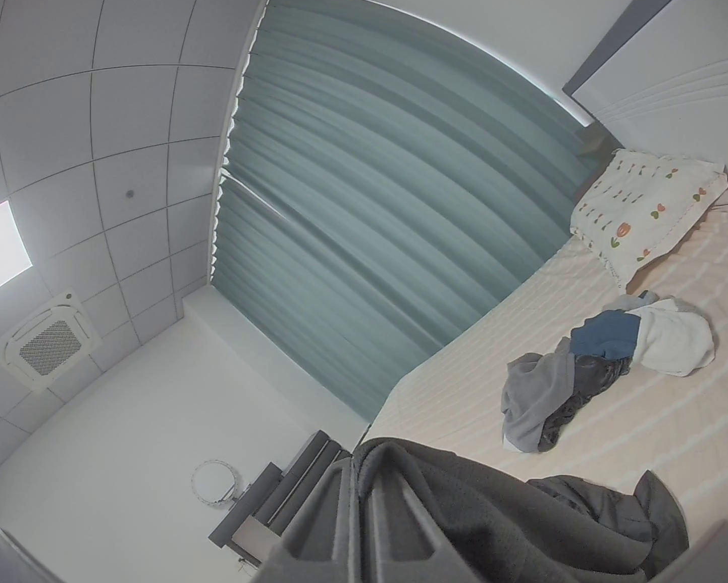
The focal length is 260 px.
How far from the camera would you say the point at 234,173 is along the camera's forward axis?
2218mm

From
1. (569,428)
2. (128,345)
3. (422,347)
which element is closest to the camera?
(569,428)

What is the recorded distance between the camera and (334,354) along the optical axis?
8.919ft

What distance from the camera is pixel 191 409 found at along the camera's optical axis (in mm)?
2489

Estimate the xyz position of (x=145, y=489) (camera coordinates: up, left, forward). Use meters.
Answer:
(-2.015, 2.325, 1.726)

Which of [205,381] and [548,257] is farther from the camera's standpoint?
[205,381]

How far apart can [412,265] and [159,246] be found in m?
2.389

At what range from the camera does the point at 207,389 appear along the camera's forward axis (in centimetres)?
270.4

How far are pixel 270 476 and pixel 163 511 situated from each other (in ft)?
4.265

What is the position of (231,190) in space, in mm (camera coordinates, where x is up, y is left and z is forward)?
(1013, 1270, 2326)

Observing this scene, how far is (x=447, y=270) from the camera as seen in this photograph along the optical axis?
1744 mm

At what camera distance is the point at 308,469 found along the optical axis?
7.791 ft

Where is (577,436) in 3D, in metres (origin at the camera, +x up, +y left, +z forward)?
(-0.275, -0.435, 0.386)

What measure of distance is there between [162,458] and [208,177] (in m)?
2.988

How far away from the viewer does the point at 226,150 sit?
2.140m

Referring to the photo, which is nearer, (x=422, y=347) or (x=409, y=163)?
(x=409, y=163)

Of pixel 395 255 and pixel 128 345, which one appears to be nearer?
pixel 395 255

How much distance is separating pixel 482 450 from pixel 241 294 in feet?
10.119

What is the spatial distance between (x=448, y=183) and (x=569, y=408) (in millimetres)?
1381

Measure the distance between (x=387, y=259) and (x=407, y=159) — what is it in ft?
2.301

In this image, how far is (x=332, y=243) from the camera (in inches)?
82.16

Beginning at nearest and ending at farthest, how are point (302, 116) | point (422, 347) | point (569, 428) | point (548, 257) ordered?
point (569, 428)
point (548, 257)
point (302, 116)
point (422, 347)

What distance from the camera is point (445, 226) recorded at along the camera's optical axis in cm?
162.4
